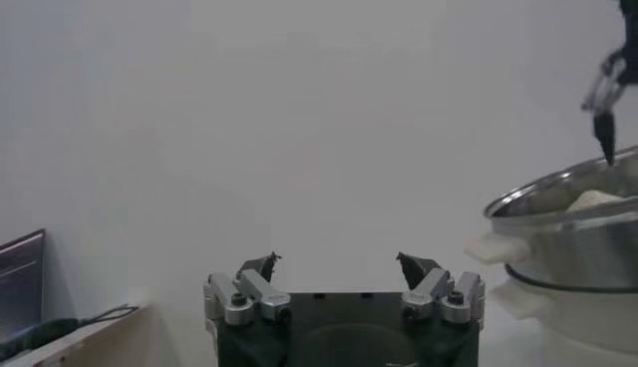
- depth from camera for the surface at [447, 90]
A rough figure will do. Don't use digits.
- Twenty-seven inches
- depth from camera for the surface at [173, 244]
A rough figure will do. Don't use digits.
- Twenty-eight inches
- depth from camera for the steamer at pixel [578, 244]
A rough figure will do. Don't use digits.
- Ten inches
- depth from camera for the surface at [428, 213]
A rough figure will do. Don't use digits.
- Twenty-seven inches
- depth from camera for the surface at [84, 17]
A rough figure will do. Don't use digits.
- Twenty-eight inches
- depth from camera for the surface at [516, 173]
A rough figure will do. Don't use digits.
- Twenty-six inches
